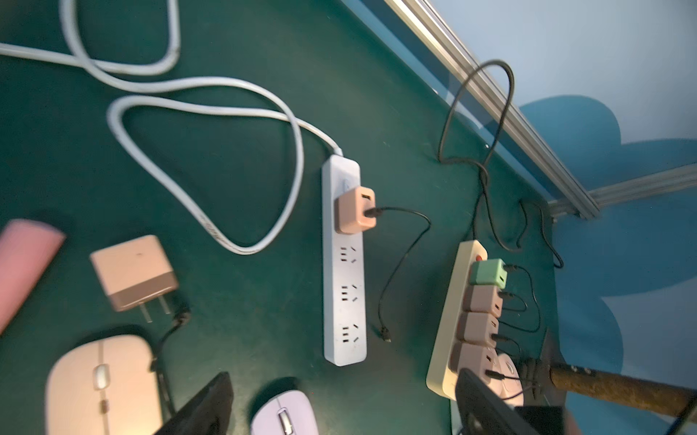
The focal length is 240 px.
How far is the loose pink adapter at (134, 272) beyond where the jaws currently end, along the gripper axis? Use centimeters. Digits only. 9.0
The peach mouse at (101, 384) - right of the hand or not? No
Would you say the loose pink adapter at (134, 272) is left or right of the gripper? left
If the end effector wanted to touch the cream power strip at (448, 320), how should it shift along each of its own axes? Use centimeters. 16.3 to the right / 19.1 down / 22.1 forward
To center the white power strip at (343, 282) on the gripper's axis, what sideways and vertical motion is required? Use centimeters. 0.1 to the left / 7.9 down
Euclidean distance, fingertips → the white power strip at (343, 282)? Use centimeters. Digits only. 17.9
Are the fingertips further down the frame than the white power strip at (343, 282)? Yes
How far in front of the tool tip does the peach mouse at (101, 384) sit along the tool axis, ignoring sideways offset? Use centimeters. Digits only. 4.4
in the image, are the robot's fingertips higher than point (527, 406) Yes
